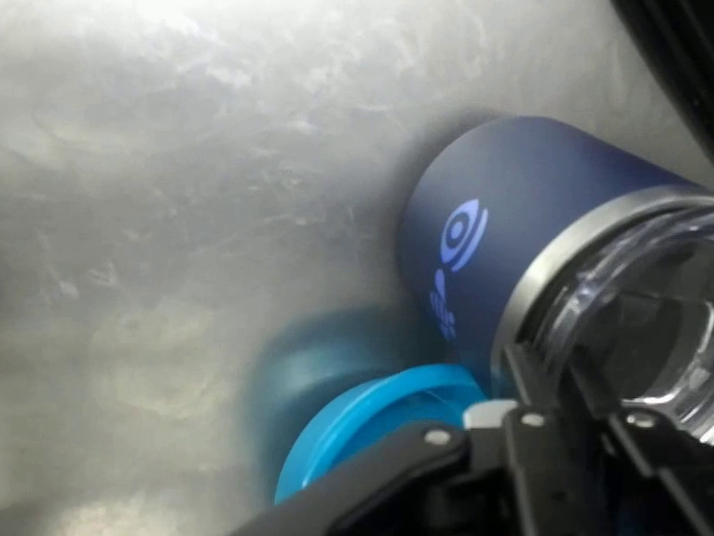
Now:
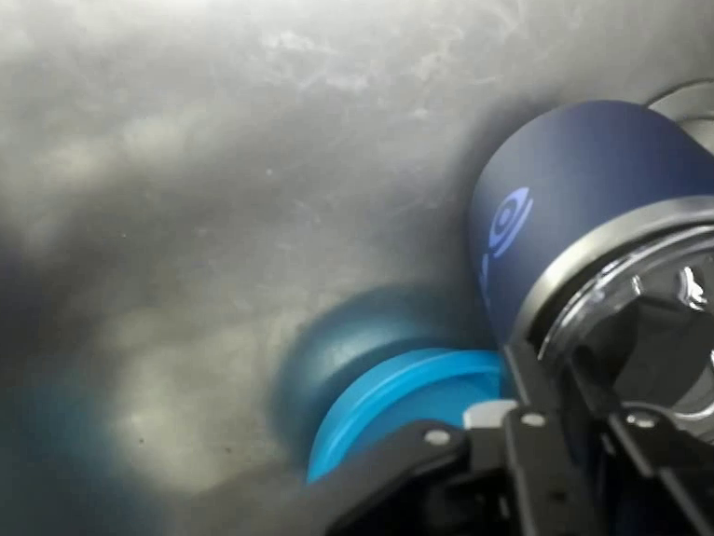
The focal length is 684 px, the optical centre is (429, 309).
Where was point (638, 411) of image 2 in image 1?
on the gripper
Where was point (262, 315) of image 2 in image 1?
[92, 305]
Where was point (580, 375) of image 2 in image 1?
on the gripper
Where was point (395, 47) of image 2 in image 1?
[287, 53]
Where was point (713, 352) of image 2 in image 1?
hidden
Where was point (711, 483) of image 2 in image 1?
on the gripper
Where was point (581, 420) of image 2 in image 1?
on the gripper
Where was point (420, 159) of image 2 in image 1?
[296, 173]
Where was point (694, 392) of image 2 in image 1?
hidden
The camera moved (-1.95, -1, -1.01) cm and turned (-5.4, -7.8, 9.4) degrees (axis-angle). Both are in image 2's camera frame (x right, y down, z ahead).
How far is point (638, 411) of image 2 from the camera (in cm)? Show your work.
Same point in image 1: it moves with the camera, so can't triangulate
Estimated depth ≈ 13.2 cm
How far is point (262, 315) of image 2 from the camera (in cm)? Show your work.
Same point in image 1: (92, 305)
Lens distortion: small
Without the rotation = (92, 305) rotated by (5.4, 7.8, -9.4) degrees = (199, 287)
Shift in x = 199 − 262 = -63 px
Pixels from centre = 199 − 429 = -230 px
Depth = (focal length × move right − pixels from centre × move ahead) ÷ shift = (684 × (-1.95) − (-230) × (-1.01)) ÷ (-63) = (-1333.8 − 232.3) ÷ (-63) = -1566.1 ÷ (-63) = 24.9 cm
